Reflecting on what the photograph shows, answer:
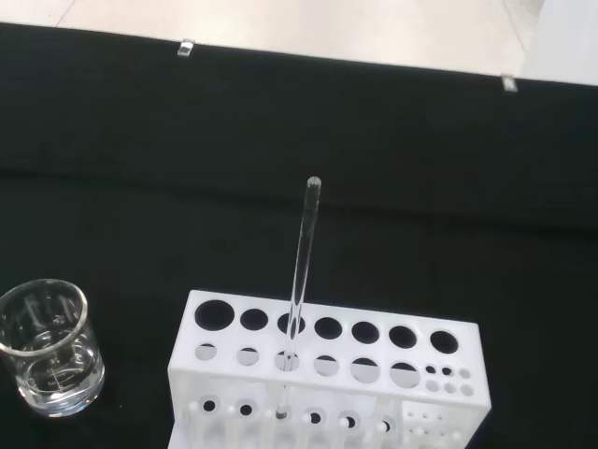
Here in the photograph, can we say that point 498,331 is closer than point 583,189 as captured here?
Yes

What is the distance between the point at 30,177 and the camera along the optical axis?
25.53 inches

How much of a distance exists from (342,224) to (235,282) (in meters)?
0.14

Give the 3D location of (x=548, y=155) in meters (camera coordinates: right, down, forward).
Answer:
(0.325, -0.091, 0.759)

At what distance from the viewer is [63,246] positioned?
582mm

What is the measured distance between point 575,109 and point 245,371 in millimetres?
681

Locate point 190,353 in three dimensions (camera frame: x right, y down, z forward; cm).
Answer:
(-8.0, 9.2, 40.9)

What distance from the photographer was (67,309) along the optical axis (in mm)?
447

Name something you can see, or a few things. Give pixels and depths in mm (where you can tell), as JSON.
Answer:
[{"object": "beaker", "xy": [49, 349]}, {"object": "rack", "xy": [327, 375], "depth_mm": 414}, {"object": "rod", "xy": [299, 271], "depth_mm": 354}]

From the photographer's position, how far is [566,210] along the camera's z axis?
2.250ft

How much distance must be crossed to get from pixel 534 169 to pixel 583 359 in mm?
281

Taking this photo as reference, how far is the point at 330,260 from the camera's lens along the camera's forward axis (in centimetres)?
59.8

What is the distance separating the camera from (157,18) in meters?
2.41

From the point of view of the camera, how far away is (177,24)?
2.39 meters

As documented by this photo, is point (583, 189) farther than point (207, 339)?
Yes

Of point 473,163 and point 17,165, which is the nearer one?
point 17,165

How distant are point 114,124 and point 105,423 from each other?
0.40m

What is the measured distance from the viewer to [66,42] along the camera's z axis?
85.6cm
